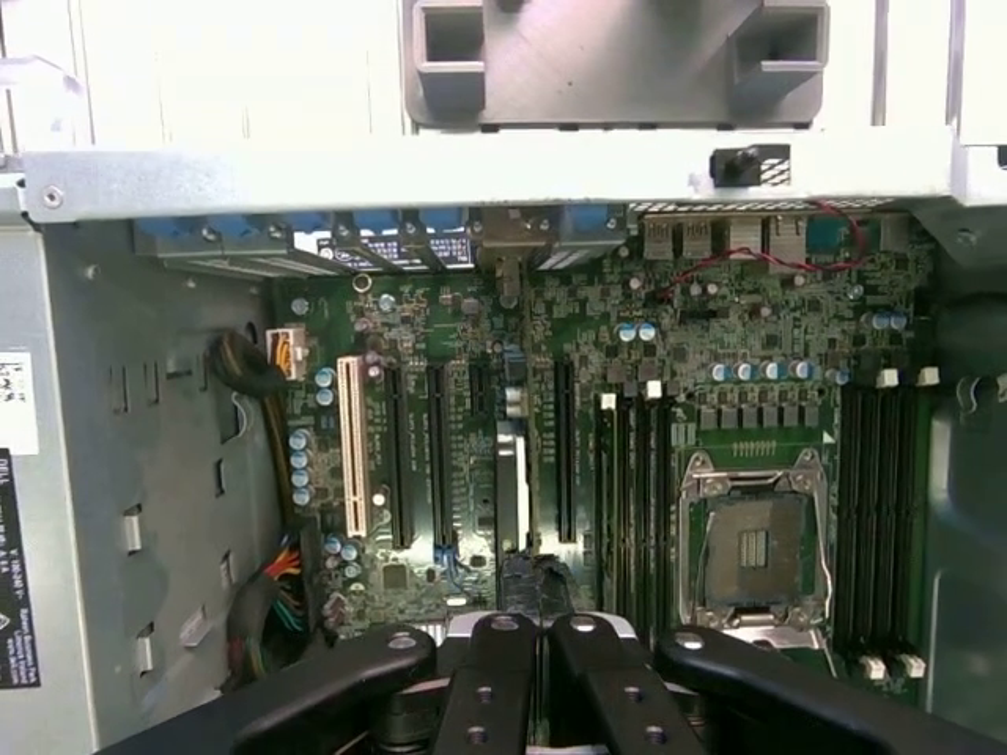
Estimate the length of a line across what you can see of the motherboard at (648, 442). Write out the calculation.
Real span ≈ 32.0 cm
Endpoints: (289, 427), (926, 454)
Span in pixels = √((926 - 289)² + (454 - 427)²) = 638 px
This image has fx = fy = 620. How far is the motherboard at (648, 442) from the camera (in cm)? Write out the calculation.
Distance = focal length × real span / span in pixels = 620 × 32.0 / 638 = 31.1 cm
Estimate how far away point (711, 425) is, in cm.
30.4
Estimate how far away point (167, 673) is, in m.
0.201
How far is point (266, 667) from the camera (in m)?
0.246
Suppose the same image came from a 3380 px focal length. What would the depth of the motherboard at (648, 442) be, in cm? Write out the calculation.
Distance = focal length × real span / span in pixels = 3380 × 32.0 / 638 = 169.5 cm
